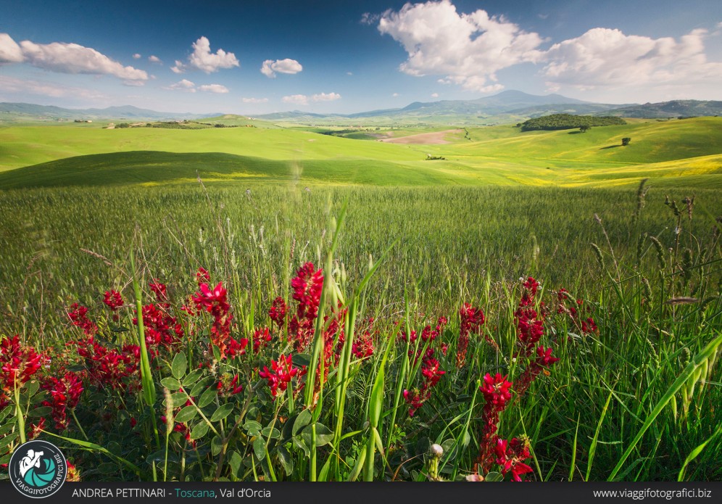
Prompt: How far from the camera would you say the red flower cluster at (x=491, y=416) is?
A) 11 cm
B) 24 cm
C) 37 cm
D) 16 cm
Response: C

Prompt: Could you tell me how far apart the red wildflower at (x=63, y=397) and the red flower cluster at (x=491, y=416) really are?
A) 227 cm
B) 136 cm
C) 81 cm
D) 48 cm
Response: D

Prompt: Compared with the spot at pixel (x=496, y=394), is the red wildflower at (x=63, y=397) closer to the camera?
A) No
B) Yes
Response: A

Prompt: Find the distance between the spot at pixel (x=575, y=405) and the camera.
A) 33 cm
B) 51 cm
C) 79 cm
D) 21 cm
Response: B

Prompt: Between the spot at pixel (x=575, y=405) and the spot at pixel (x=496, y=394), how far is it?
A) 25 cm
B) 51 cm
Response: A

